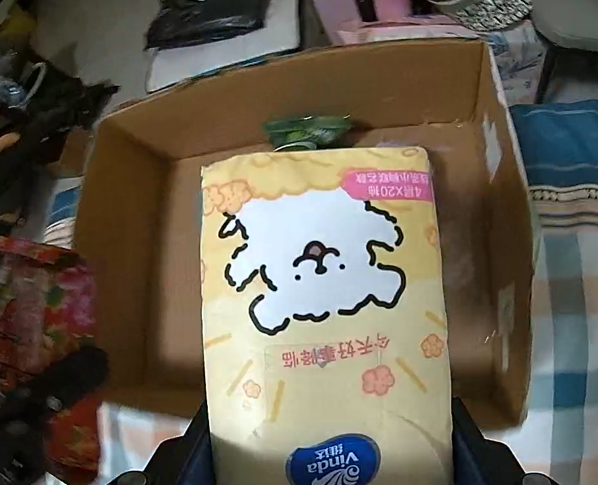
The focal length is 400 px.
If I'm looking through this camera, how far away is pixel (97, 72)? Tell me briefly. Measured from the camera, pixel (97, 72) is 1781 mm away.
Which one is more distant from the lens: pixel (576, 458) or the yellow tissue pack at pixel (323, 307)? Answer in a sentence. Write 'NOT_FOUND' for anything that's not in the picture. Between pixel (576, 458) and the yellow tissue pack at pixel (323, 307), the more distant from the lens is pixel (576, 458).
